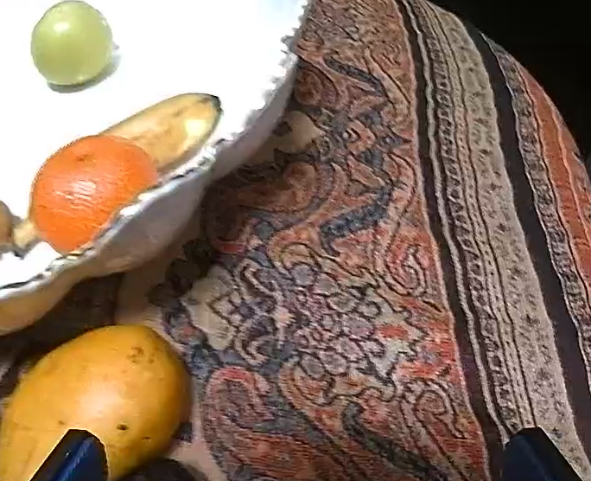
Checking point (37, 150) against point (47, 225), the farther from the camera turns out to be point (37, 150).
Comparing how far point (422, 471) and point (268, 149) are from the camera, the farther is point (268, 149).
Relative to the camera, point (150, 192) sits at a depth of 13.8 centimeters.
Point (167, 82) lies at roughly 26.5 centimeters from the camera.
